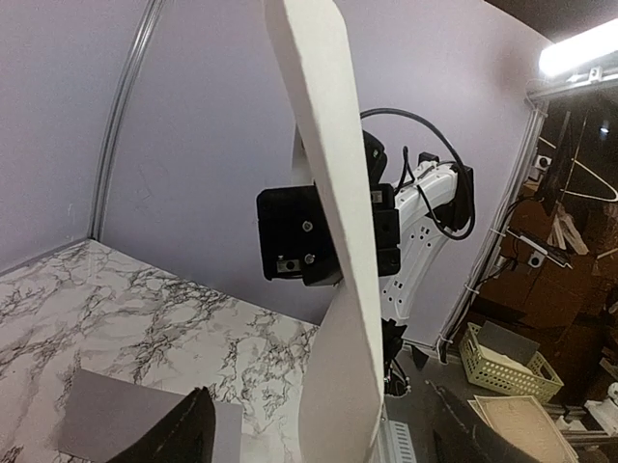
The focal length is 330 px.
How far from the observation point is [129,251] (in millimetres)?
814

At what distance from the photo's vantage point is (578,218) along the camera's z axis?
217.9cm

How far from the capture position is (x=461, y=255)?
76.6 centimetres

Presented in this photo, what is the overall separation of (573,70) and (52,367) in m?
1.06

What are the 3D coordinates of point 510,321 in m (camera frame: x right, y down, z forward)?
(1.420, 0.608, 2.029)

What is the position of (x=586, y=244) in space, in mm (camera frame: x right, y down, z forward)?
(2252, 53, 2056)

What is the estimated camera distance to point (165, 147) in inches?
29.34

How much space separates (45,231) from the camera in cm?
59.0

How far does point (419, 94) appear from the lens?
68.5 cm

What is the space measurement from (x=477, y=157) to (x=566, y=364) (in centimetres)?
262.3

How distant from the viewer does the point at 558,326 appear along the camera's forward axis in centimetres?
203.7

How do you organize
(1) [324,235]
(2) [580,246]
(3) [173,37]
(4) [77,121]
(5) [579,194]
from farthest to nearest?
(5) [579,194] > (2) [580,246] > (3) [173,37] > (4) [77,121] > (1) [324,235]

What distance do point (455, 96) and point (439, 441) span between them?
78.8 centimetres

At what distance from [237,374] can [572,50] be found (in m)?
0.88

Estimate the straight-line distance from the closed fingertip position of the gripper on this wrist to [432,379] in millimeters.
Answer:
687

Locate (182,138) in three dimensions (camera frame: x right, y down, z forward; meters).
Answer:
(-0.330, -0.247, 0.738)

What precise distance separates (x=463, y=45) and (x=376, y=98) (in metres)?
0.27

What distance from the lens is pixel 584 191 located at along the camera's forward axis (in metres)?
2.26

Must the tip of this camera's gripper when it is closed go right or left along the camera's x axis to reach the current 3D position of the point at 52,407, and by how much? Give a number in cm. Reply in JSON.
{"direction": "left", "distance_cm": 33.6}

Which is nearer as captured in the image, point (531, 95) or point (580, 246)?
point (531, 95)

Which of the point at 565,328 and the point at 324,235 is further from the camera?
the point at 565,328

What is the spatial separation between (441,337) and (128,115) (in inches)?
40.57

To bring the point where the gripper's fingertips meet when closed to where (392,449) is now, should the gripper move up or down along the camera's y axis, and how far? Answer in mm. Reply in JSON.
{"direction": "down", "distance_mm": 283}

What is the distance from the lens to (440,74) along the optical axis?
669mm

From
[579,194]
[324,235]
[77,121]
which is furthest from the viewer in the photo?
[579,194]

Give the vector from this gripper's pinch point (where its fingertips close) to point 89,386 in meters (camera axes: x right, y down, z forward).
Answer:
(-0.275, 0.127, 0.209)

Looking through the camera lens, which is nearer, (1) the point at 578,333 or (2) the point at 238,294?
(2) the point at 238,294
